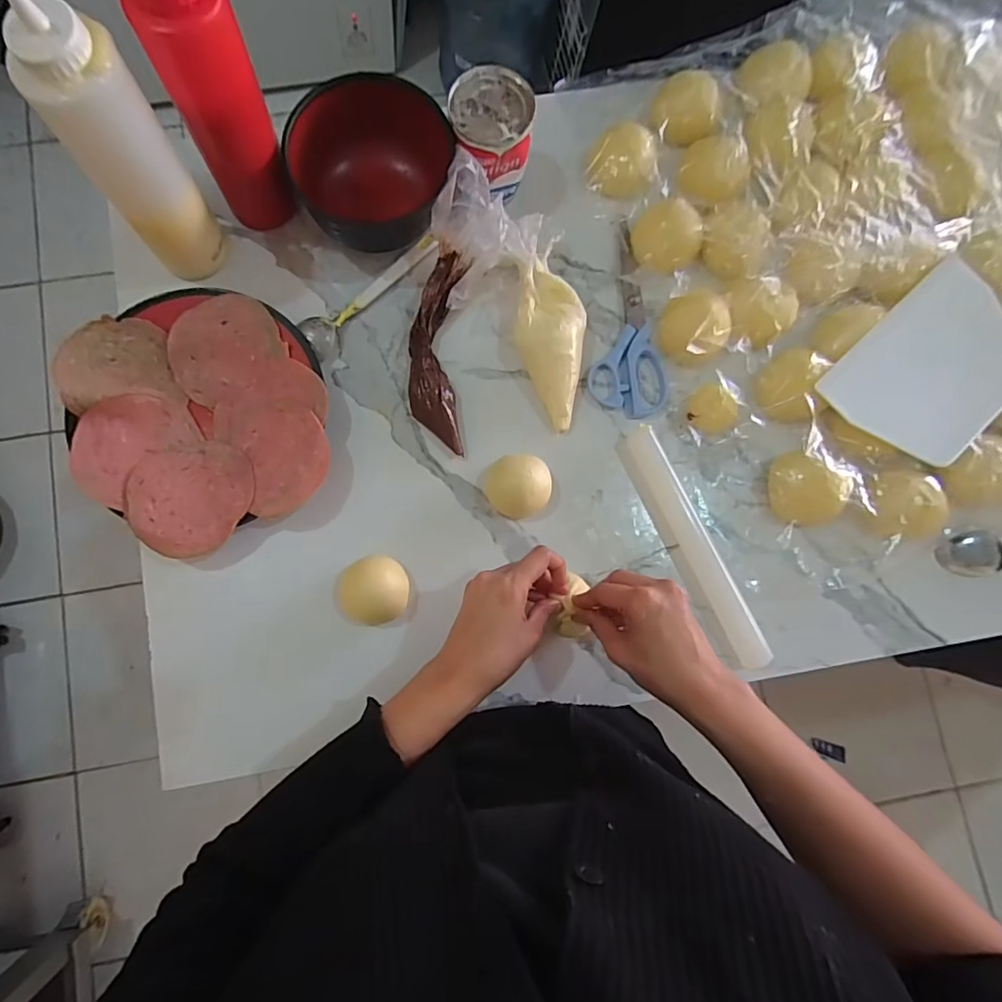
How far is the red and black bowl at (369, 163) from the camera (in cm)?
47.7
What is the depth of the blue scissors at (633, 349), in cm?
50.0
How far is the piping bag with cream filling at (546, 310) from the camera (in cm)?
47.0
